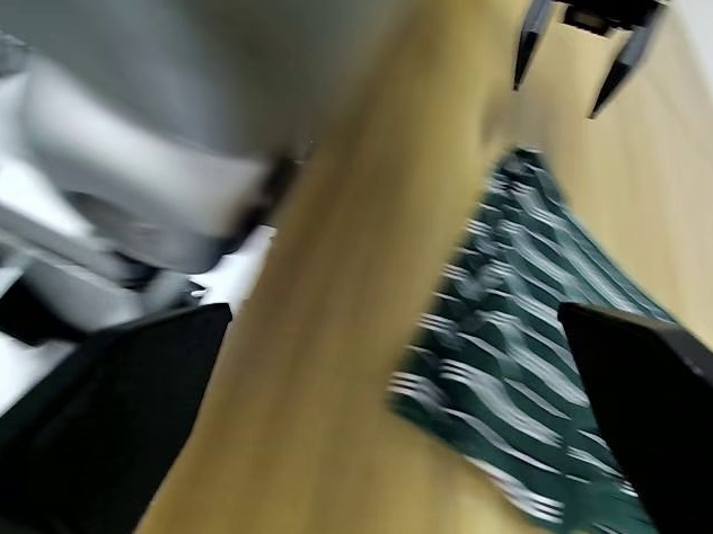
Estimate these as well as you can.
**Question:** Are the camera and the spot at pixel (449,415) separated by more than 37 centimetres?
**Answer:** no

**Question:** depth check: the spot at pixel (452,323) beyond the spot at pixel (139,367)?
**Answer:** yes

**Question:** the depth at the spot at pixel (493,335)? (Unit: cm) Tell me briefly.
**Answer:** 20.9 centimetres.

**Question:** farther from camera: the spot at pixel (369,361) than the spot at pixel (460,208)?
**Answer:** no

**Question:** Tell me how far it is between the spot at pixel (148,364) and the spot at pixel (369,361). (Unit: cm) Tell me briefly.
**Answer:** About 12.8 centimetres, straight-line.

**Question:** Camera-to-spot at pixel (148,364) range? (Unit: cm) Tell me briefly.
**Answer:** I'd say 6.5 centimetres.

